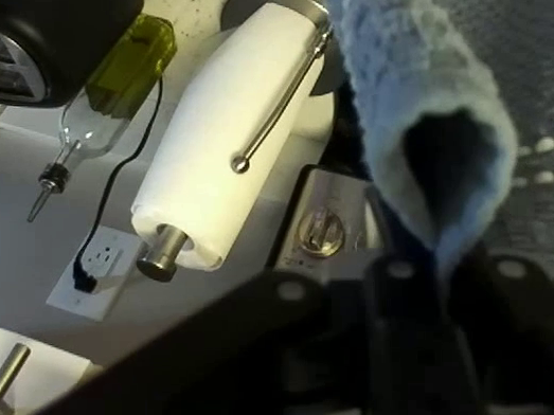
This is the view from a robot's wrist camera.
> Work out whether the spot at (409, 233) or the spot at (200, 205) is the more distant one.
the spot at (200, 205)
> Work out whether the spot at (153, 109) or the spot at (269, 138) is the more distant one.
the spot at (153, 109)
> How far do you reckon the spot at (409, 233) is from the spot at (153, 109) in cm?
about 87.7 cm
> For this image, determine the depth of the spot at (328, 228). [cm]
about 84.4 cm
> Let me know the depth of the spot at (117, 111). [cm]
about 92.6 cm
